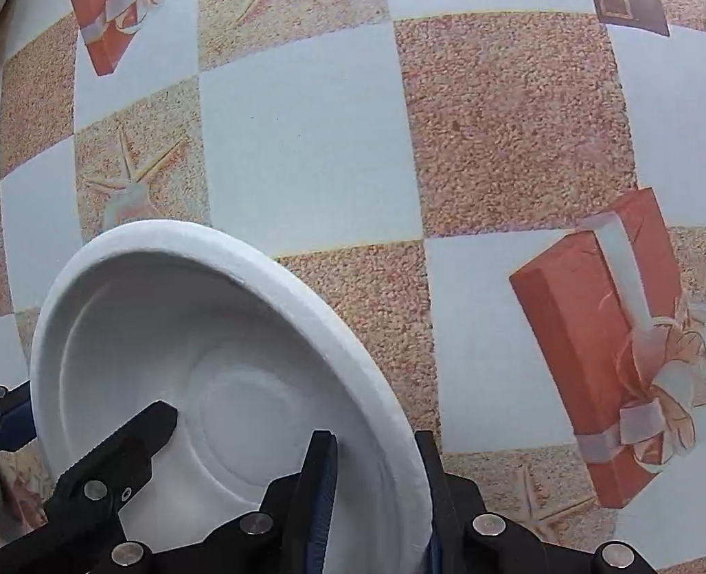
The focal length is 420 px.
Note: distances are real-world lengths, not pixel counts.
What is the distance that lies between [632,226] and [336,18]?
0.090m

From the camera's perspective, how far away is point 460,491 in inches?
3.51

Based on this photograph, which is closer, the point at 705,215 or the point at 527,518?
the point at 705,215

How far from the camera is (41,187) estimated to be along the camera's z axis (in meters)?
0.123

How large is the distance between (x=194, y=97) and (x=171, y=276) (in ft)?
0.167

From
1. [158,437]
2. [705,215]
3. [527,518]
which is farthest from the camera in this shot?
[158,437]

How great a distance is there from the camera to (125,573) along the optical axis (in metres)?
0.059

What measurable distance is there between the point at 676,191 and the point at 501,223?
48 mm

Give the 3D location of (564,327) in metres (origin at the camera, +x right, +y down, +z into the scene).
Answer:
(0.051, 0.009, 0.094)

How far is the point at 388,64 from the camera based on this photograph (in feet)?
0.306

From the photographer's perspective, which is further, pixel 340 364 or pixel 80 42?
pixel 80 42

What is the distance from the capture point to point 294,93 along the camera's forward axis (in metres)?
0.099

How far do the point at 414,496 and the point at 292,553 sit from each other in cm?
3.1

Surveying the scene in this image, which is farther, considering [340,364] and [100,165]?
[100,165]

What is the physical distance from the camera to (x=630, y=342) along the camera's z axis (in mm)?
90

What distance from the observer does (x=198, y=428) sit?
0.135m

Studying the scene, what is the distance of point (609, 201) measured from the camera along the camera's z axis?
87 millimetres

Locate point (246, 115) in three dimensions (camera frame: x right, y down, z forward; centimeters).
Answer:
(-2.8, -4.6, 10.3)

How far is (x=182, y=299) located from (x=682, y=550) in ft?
0.615

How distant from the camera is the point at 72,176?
0.119m

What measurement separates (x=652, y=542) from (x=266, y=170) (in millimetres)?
164

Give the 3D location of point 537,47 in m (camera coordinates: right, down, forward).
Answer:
(0.043, -0.060, 0.084)

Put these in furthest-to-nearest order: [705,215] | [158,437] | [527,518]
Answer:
[158,437]
[527,518]
[705,215]
